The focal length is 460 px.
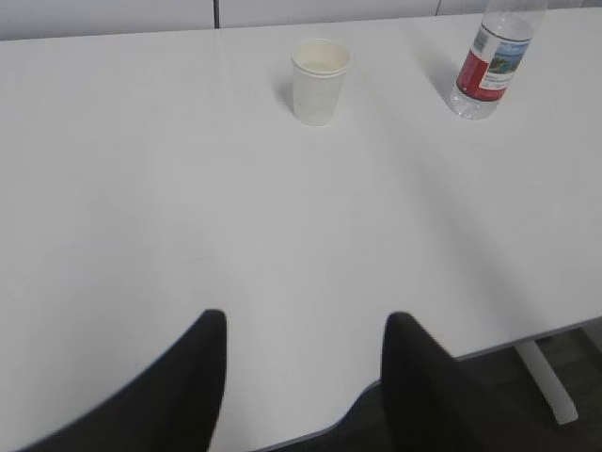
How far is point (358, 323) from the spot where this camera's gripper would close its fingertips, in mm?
310

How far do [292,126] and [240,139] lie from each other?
2.78 inches

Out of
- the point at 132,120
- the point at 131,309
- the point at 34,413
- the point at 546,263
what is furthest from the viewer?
the point at 132,120

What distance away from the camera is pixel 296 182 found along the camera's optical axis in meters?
0.53

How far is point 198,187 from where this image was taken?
1.666 ft

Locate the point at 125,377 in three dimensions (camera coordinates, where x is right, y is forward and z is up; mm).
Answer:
(-140, 371, -132)

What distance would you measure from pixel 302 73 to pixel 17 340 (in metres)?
0.38

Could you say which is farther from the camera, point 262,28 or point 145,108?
point 262,28

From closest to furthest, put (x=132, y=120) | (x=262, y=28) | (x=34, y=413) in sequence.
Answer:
(x=34, y=413)
(x=132, y=120)
(x=262, y=28)

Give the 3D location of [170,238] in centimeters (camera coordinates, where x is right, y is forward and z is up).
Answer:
(-13.0, 46.1, -2.8)

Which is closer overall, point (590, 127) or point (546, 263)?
point (546, 263)

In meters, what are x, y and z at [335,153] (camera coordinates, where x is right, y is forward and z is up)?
(0.042, 0.564, 0.070)

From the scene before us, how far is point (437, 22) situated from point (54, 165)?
2.113ft

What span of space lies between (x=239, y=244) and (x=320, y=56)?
10.44 inches

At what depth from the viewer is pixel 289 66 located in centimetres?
67.7

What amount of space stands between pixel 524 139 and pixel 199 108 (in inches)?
16.74

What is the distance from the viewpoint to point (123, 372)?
1.225 ft

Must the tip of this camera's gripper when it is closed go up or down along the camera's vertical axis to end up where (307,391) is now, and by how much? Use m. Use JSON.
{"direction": "down", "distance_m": 0.114}

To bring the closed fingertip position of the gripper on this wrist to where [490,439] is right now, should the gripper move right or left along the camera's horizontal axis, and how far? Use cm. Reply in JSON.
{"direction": "right", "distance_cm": 2.6}

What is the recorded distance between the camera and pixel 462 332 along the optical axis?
16.56 inches

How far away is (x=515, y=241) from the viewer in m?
0.50

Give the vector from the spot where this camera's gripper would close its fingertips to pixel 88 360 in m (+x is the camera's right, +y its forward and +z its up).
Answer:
(-0.174, 0.257, -0.089)

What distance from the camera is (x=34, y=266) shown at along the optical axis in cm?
42.7

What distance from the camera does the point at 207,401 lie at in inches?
3.90

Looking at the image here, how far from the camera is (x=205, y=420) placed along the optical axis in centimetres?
9.8

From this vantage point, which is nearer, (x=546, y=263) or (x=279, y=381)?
(x=279, y=381)

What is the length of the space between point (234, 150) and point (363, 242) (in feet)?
0.63
